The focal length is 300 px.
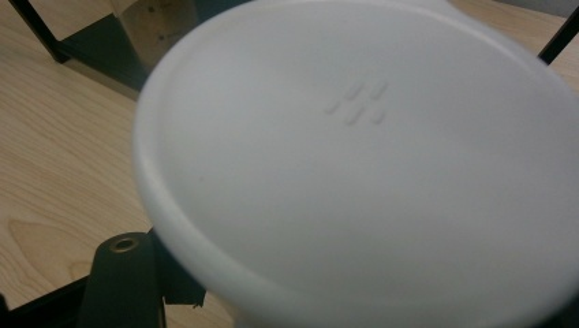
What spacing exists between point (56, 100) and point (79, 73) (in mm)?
33

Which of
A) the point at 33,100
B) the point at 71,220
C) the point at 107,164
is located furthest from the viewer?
the point at 33,100

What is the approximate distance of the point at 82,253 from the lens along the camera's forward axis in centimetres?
15.7

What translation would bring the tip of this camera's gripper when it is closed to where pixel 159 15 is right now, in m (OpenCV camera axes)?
(-0.091, -0.102, 0.073)

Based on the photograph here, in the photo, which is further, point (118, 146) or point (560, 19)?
point (560, 19)

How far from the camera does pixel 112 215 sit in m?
0.171

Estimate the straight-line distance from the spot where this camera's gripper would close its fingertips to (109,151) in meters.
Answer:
0.157

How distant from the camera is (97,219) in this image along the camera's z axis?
169 millimetres

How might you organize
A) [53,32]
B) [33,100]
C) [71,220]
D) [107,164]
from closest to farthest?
[71,220]
[107,164]
[33,100]
[53,32]

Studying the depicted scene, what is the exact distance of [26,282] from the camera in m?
0.149

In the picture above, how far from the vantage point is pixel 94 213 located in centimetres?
17.1

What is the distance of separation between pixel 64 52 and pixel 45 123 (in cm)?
6.8

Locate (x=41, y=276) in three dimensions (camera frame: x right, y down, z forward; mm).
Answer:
(-126, 57, 150)

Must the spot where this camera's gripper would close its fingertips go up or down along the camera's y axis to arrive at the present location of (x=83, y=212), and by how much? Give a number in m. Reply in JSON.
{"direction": "down", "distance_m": 0.020}

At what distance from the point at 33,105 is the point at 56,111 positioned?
0.070ft

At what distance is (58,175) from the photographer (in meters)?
0.187

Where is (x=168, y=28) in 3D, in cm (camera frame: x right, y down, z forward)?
(-7.9, -9.0, 19.4)

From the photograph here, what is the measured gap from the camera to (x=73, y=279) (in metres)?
0.149

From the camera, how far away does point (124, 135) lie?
0.680 ft

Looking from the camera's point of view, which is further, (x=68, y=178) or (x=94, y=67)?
(x=94, y=67)

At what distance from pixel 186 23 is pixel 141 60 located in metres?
0.045

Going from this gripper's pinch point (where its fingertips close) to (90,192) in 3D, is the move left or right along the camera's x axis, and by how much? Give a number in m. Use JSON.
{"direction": "left", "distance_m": 0.130}

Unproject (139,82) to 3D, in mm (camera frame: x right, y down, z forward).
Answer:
(-111, -62, 221)

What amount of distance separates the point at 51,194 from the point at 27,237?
0.089 ft

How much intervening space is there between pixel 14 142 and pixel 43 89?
0.054 meters

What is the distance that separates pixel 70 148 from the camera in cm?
20.1

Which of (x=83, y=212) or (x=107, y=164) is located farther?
(x=107, y=164)
